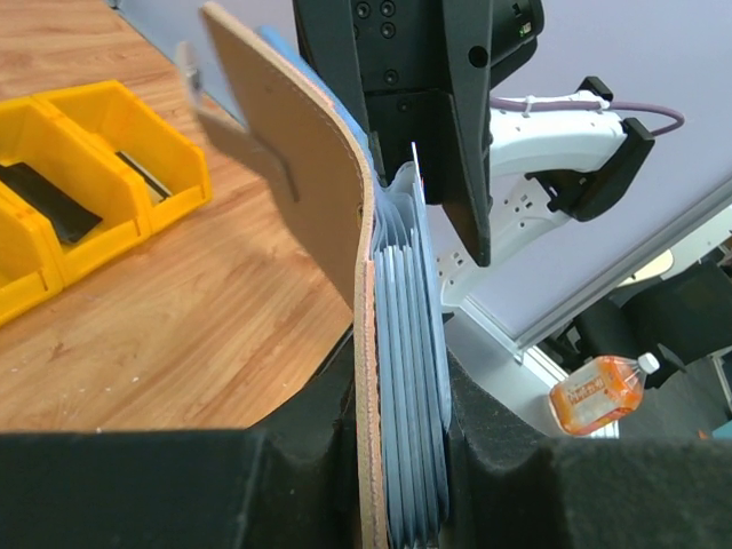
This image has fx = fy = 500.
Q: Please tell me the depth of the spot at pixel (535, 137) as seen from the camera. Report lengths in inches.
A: 15.0 in
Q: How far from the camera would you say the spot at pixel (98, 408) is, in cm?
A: 46.9 cm
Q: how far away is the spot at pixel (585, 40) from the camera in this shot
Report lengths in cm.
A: 69.7 cm
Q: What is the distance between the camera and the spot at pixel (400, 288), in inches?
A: 3.9 in
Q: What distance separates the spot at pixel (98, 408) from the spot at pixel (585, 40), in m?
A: 0.766 m
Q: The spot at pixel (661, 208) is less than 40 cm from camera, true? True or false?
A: false
